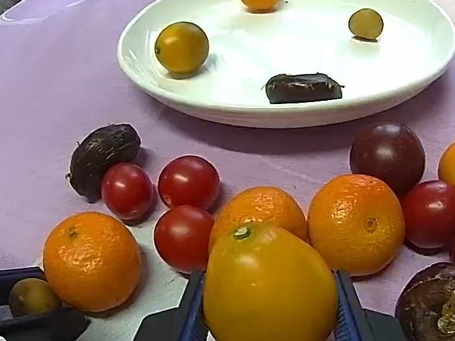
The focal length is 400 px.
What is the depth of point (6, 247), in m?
0.197
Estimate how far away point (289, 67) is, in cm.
28.7
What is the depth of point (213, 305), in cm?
10.0
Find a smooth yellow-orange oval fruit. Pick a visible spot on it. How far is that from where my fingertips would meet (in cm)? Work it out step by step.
Where the fingertips would meet: pixel (275, 290), depth ≈ 12.9 cm
Smooth yellow-orange oval fruit: pixel (268, 296), depth ≈ 9.5 cm
Forward = object depth - fingertip depth = 9.5 - 12.9 = -3.4 cm
Right of the fingertips ≈ -0.2 cm
Down from the fingertips ≈ -0.8 cm
Straight-line distance = √(forward² + right² + down²) = √((-3.4)² + (-0.2)² + (-0.8)²) = 3.5 cm
